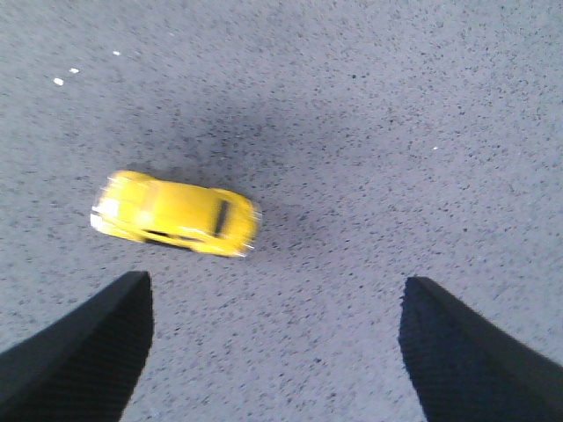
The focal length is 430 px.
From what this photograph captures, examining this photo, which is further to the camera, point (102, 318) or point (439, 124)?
point (439, 124)

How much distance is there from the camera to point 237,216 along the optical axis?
0.963 feet

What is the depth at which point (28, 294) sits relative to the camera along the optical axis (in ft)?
0.996

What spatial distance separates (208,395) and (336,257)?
0.128 meters

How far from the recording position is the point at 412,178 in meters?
0.333

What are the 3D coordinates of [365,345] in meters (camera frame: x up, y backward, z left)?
(-0.101, -0.303, -0.060)

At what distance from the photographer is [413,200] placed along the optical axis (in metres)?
0.329

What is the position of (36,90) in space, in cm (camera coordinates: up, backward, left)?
(8.5, -33.9, 18.8)

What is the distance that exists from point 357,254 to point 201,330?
4.85 inches

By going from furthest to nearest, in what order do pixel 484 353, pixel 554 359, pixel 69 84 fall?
pixel 69 84
pixel 554 359
pixel 484 353

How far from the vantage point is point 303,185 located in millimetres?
329

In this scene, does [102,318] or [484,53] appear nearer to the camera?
[102,318]

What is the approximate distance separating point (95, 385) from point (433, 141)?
31.0 cm

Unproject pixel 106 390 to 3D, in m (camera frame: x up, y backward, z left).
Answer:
(-0.040, -0.092, 0.036)

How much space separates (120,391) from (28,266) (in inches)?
9.90

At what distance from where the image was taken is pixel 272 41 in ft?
1.168

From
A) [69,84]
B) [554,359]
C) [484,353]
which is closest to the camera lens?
[484,353]

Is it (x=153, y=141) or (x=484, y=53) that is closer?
(x=153, y=141)

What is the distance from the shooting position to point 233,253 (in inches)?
11.62

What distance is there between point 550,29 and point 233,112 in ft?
0.906

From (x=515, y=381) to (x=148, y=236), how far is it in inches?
9.84

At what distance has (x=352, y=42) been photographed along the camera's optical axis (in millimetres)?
358

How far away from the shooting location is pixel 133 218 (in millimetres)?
289
